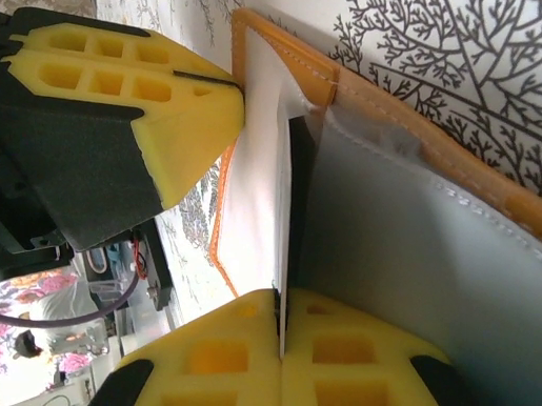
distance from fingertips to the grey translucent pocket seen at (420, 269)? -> around 3.7 cm
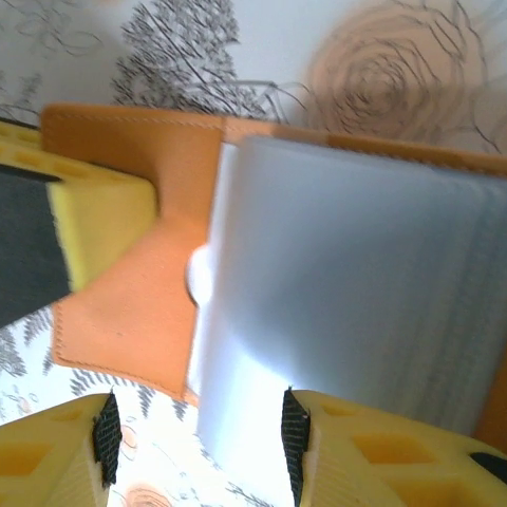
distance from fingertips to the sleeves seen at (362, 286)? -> around 4.6 cm
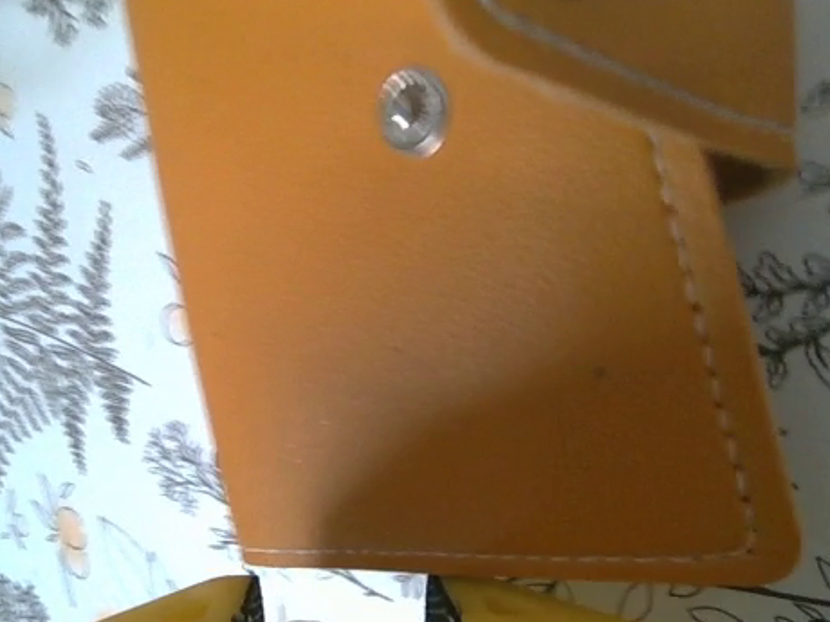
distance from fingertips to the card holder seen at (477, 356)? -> around 4.0 cm
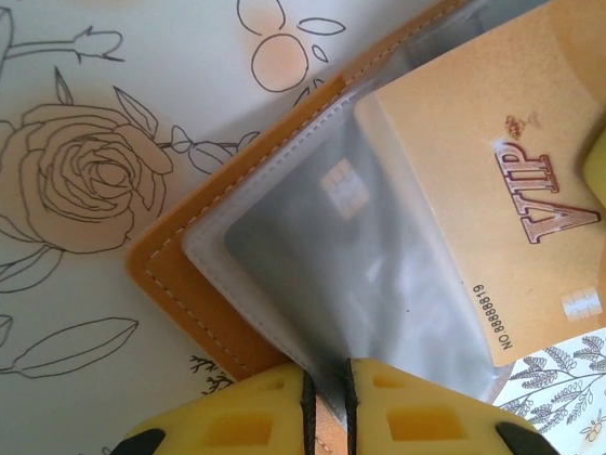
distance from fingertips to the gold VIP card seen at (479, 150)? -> around 5.9 cm
